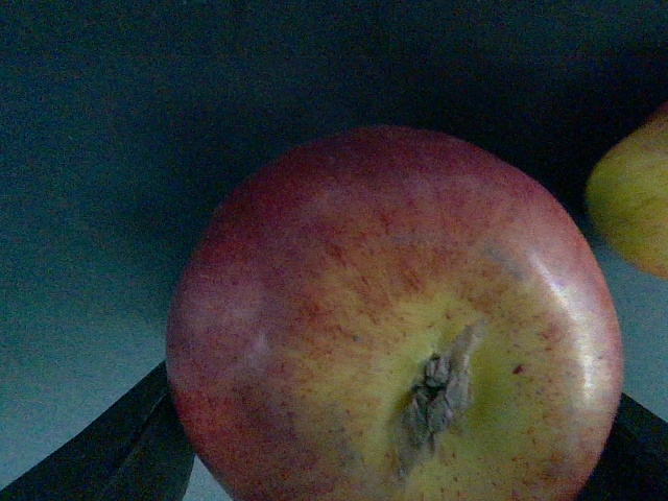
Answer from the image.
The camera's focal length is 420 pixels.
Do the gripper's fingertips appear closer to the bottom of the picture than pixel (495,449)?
no
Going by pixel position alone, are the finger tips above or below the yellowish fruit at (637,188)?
below
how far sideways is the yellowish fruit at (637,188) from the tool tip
0.066 meters to the right
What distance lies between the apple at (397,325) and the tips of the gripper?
approximately 0.046 meters
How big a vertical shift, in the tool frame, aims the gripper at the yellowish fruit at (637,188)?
0.033 meters up
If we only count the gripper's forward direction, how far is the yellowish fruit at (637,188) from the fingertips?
approximately 0.020 meters
